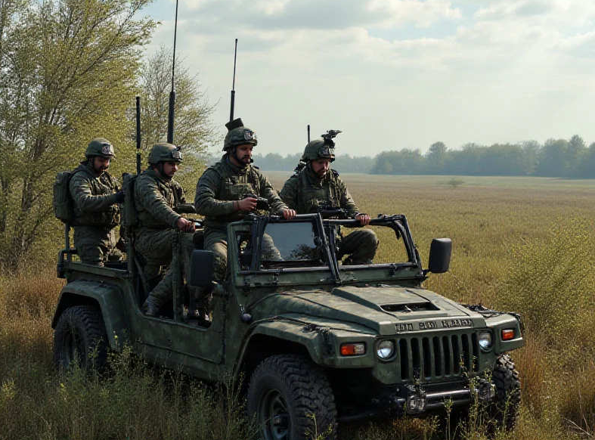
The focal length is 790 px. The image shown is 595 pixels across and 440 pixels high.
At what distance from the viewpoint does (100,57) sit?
1479 centimetres

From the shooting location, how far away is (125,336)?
7.22 meters

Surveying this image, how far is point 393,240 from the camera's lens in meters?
20.6

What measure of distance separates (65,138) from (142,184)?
7508 mm

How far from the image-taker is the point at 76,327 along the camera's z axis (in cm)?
767

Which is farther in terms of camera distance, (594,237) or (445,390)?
(594,237)

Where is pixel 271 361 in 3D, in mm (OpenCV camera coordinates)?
(-177, 948, 5314)

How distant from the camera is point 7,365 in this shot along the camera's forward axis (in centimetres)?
764

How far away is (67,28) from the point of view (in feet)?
48.2

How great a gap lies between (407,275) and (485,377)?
1.30 metres

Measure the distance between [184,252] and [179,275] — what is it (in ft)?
0.73

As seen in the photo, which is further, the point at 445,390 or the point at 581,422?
the point at 581,422

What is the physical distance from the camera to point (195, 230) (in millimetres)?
7154

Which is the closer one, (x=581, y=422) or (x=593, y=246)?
(x=581, y=422)

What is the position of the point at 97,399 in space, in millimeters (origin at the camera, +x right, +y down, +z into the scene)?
(-1514, 1357, 6007)

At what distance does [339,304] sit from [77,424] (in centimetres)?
204

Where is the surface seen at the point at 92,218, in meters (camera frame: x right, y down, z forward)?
(-2.25, -0.01, 8.73)

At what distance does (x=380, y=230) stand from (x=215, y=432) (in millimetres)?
19439

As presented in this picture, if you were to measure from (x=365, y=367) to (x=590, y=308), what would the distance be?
21.7ft

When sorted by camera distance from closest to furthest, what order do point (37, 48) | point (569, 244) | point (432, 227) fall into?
1. point (569, 244)
2. point (37, 48)
3. point (432, 227)

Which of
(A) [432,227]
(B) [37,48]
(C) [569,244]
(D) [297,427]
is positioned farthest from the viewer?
(A) [432,227]

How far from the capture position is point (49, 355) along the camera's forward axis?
8.47 m

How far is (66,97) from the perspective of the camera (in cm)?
1447
